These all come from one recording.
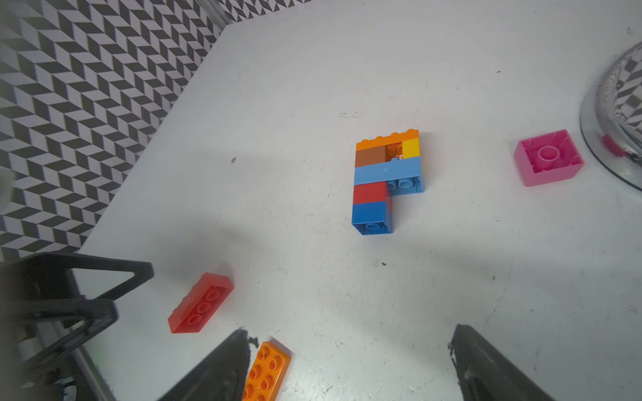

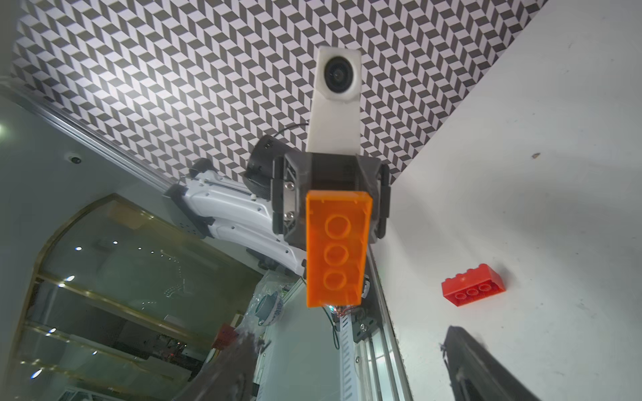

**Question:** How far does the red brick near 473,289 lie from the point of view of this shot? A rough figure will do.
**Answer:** About 10 in.

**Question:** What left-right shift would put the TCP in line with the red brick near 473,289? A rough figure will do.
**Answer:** Right by 6 in.

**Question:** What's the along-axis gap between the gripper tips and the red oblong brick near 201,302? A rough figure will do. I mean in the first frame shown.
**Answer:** About 5 in.

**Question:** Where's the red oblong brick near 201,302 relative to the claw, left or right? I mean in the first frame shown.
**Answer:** Left.

